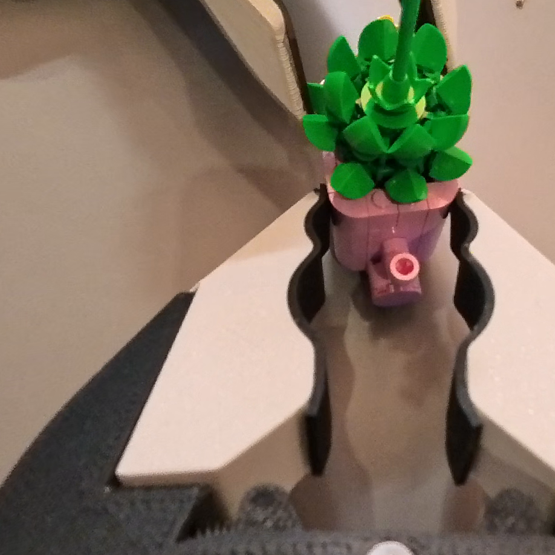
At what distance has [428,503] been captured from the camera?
143 mm

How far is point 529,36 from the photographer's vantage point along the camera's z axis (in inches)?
7.77

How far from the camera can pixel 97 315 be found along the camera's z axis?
0.182 metres

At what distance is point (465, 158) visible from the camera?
0.361ft

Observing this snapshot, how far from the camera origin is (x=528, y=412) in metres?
0.066

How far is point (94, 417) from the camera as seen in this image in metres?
0.080

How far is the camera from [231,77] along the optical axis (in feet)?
0.695
